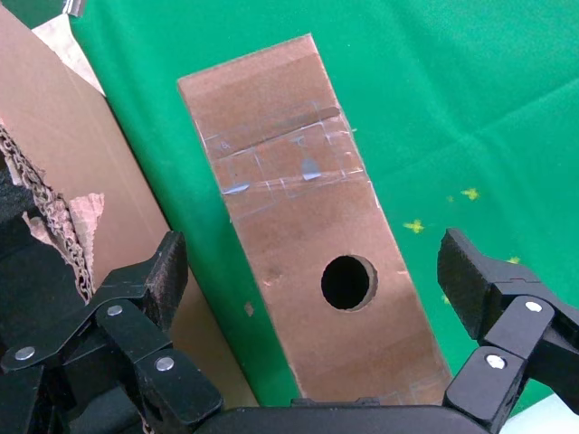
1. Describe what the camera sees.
A long brown cardboard piece with a round hole lies on a green cloth, between the two black jaws of a gripper. On the left is a larger piece of cardboard with a torn, ragged edge. A few small yellow marks are scattered on the cloth to the right.
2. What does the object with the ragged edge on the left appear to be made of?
Corrugated cardboard
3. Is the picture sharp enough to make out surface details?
Yes, it is fairly clear, with creases and small marks visible, though slightly soft.
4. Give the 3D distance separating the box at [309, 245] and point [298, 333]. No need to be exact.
Approximately 34 mm.
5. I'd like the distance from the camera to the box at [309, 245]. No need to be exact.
Approximately 149 mm.
